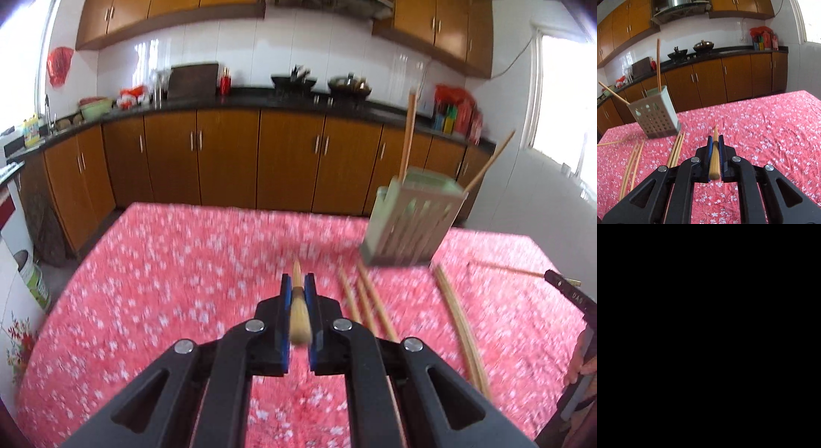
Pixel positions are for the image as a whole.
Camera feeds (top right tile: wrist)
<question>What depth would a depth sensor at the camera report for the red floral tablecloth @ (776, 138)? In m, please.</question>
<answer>0.23 m</answer>
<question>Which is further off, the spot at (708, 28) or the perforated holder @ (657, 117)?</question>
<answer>the spot at (708, 28)</answer>
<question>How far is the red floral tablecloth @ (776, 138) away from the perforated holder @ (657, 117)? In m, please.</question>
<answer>0.33 m</answer>
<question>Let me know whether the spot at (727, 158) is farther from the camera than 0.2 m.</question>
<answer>no</answer>
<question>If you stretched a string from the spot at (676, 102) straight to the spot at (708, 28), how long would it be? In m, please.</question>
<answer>1.38 m</answer>
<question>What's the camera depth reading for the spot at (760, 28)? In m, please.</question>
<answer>1.30 m</answer>
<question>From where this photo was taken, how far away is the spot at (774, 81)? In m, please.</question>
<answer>1.45 m</answer>
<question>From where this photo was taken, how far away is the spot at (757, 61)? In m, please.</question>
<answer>1.28 m</answer>
